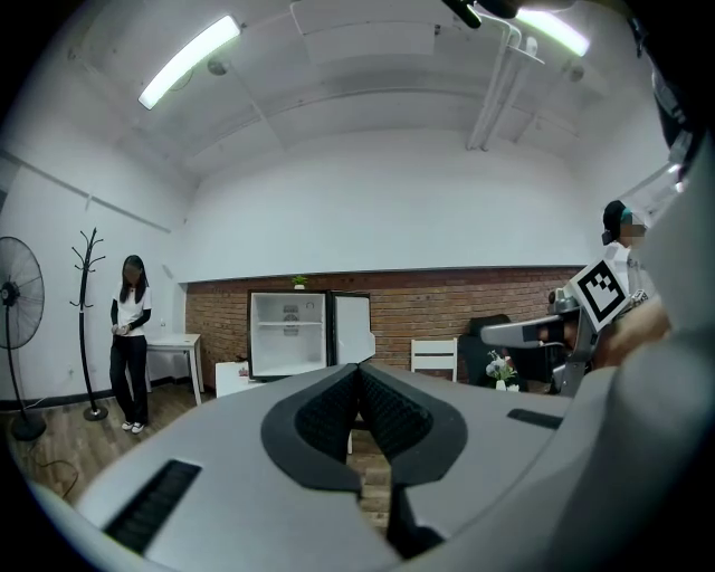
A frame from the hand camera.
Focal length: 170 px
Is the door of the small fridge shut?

No, it's open.

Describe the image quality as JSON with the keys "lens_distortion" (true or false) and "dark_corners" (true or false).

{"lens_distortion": true, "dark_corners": true}

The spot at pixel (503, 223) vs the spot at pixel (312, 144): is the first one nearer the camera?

Yes.

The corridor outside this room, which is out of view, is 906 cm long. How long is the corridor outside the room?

The corridor outside the room is 906 cm long.

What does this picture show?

A wide-angle view past a gripper's jaws into a white-walled room with a low brick section, an open small fridge, a standing fan, a coat rack and people standing at the sides.

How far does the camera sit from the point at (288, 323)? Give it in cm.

97 cm.

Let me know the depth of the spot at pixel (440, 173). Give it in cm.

138 cm.

